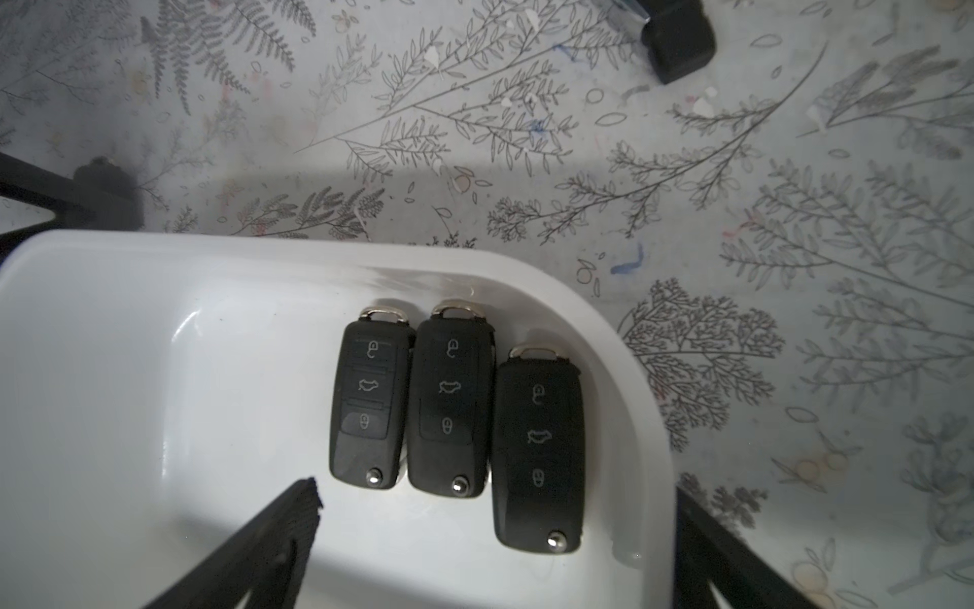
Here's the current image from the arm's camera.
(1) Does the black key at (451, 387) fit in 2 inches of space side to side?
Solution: Yes.
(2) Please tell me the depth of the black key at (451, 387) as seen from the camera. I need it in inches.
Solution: 5.0 inches.
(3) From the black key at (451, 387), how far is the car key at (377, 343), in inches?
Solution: 1.4 inches.
